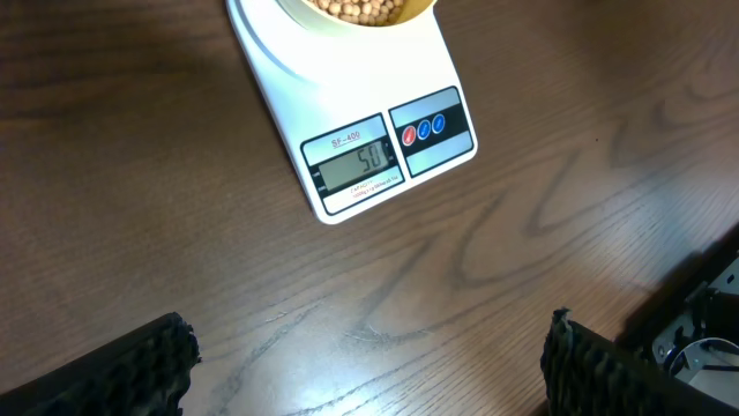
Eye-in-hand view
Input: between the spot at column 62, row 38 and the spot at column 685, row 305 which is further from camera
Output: the spot at column 685, row 305
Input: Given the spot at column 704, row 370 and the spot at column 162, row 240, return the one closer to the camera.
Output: the spot at column 162, row 240
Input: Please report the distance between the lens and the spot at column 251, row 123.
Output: 26.4 centimetres
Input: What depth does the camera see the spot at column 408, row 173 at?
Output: 29.0 centimetres
